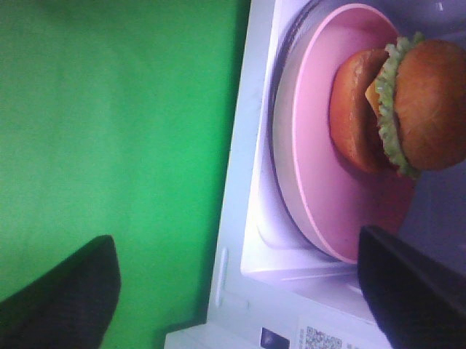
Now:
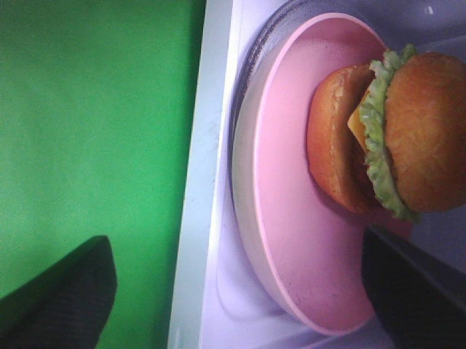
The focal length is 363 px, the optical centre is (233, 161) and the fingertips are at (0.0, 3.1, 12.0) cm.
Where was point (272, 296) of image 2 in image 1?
[302, 230]
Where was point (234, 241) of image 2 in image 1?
[269, 184]
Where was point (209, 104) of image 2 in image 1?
[253, 74]
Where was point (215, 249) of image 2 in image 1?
[255, 188]
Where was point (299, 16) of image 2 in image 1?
[329, 5]
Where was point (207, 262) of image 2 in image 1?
[249, 197]
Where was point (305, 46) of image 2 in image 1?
[333, 31]
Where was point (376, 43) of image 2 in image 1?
[391, 31]
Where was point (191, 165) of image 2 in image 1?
[237, 123]
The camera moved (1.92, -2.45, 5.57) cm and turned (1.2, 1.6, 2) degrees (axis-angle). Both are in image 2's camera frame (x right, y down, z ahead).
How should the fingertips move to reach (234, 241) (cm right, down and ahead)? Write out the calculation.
Same point in image 1: (269, 184)
Lens distortion: small
With the camera's turn undone = (269, 184) rotated by (-1.2, -1.6, -2) degrees = (260, 190)
Parallax in y = 190 - 241 = -51 px
Pixels from centre = 190 - 161 = 29 px
Depth = (focal length · move down - pixels from centre · move ahead) / parallax = (363 · (-2.45) - 29 · 5.57) / (-51) = (-889.35 - 161.53) / (-51) = -1050.88 / (-51) = 20.6 cm
Right of the camera = (x - centre x) · depth / focal length = (234 - 233) · 20.6 / 363 = 0.1 cm
Down from the camera = (y - centre y) · depth / focal length = (241 - 161) · 20.6 / 363 = 4.5 cm
Offset = (right, down, depth) - fingertips = (0.1, 4.5, 20.6) - (0.0, 3.1, 12.0) = (0.1, 1.4, 8.6) cm
Would the fingertips close on that exact spot? no
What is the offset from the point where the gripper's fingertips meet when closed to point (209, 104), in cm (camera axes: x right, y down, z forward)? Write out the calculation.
Same point in image 1: (253, 74)
Lens distortion: small
With the camera's turn undone = (253, 74) rotated by (-1.2, -1.6, -2) degrees = (240, 82)
Parallax in x = 240 - 209 = 31 px
Pixels from centre = 240 - 233 = 7 px
Depth = (focal length · move right - pixels from centre · move ahead) / parallax = (363 · 1.92 - 7 · 5.57) / 31 = (696.96 - 38.99) / 31 = 657.97 / 31 = 21.2 cm
Right of the camera = (x - centre x) · depth / focal length = (209 - 233) · 21.2 / 363 = -1.4 cm
Down from the camera = (y - centre y) · depth / focal length = (104 - 161) · 21.2 / 363 = -3.3 cm
Offset = (right, down, depth) - fingertips = (-1.4, -3.3, 21.2) - (0.0, 3.1, 12.0) = (-1.4, -6.4, 9.2) cm
Would the fingertips close on that exact spot? no
